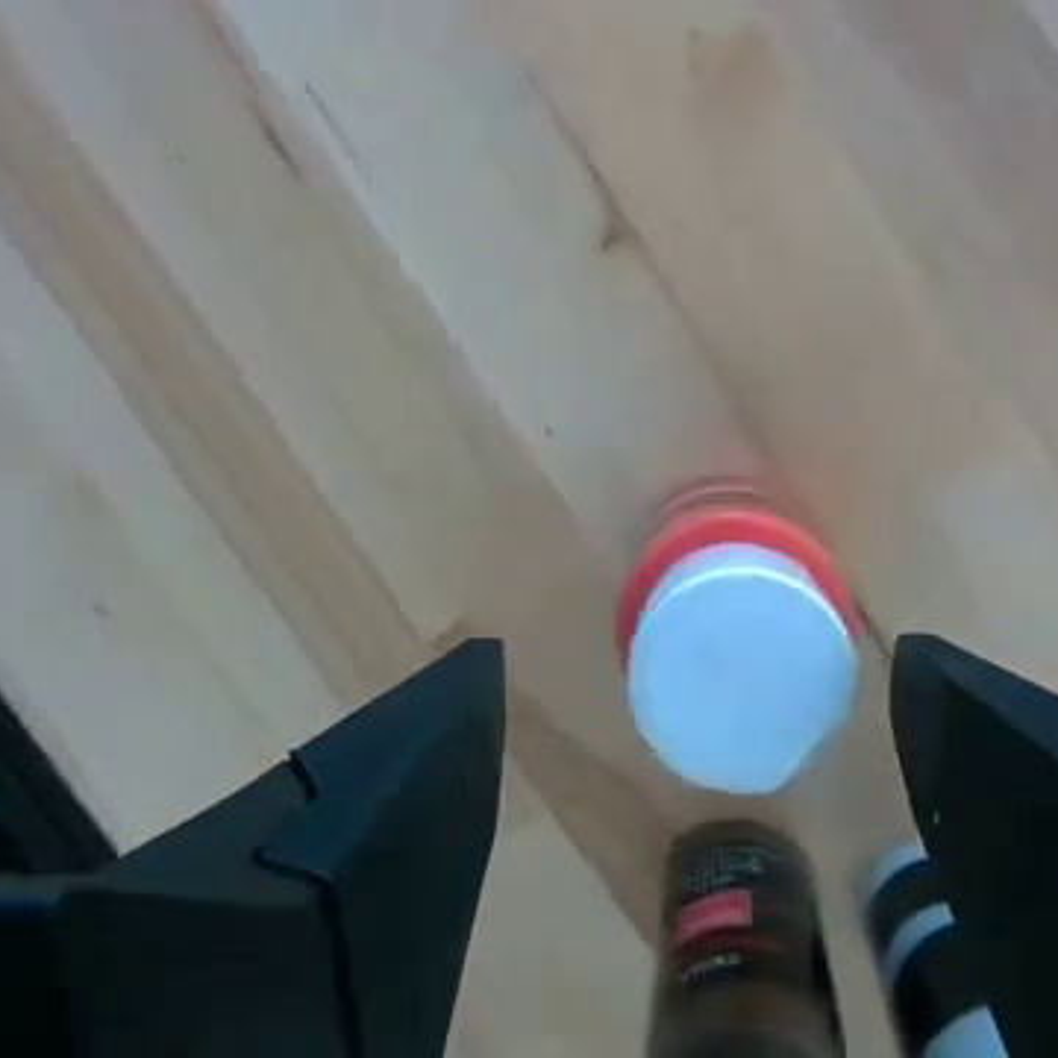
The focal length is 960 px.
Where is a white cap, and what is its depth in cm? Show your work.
Position in the image: (742, 650)
Edges: (656, 587), (816, 747)
Size in the image = √((816 − 656)² + (747 − 587)²) = 226 px
Actual size ≈ 2.7 cm
Distance = focal length × actual size / size in the image = 960 × 2.7 / 226 = 11.5 cm
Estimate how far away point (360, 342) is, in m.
0.210
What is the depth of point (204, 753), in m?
0.227
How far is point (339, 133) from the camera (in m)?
0.205
